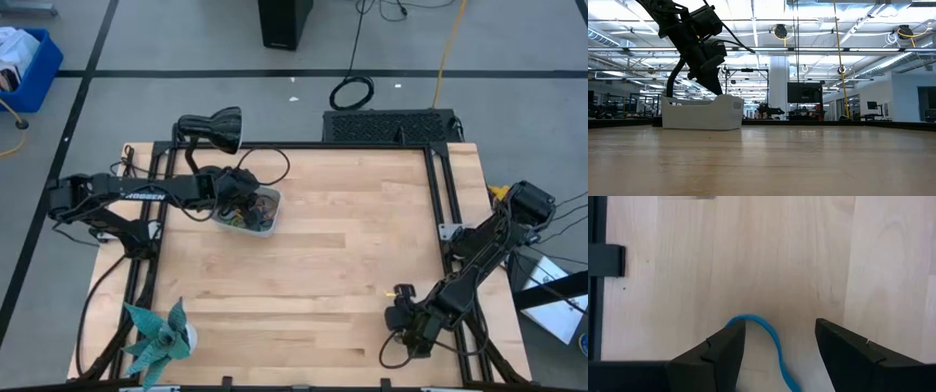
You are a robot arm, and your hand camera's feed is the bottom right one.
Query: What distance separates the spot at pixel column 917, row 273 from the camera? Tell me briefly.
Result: 11.1 centimetres from the camera.
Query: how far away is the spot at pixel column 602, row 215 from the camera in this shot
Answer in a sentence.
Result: I'd say 14.7 centimetres.
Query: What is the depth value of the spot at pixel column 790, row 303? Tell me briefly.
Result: Estimated at 12.4 centimetres.
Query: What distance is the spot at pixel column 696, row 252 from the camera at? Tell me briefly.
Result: Close to 13.5 centimetres.
